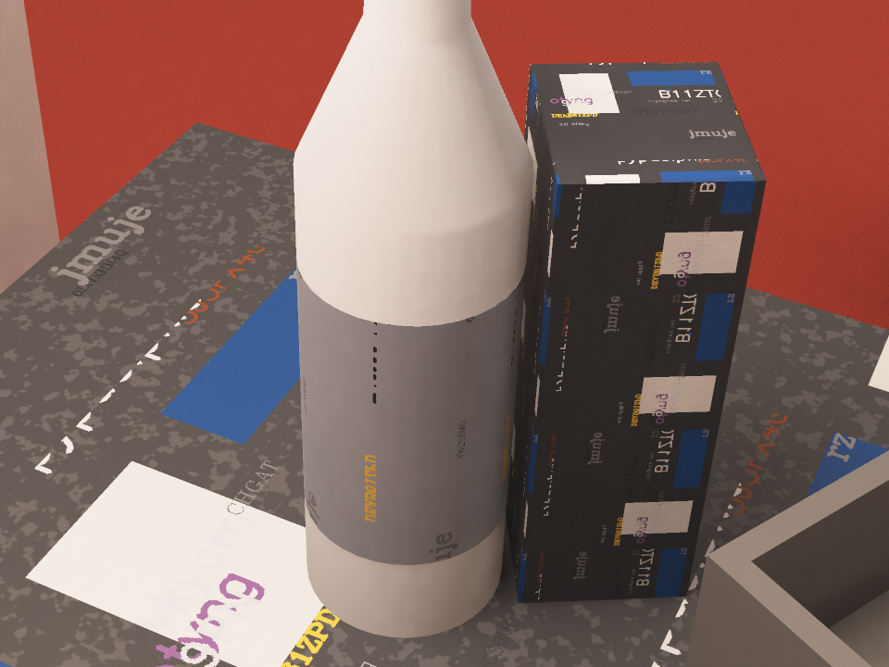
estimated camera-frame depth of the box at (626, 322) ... 52.5 centimetres
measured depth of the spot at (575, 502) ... 57.7 centimetres
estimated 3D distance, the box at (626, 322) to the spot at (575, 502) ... 8.4 centimetres
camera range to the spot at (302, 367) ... 54.7 centimetres
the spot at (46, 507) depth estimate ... 64.2 centimetres
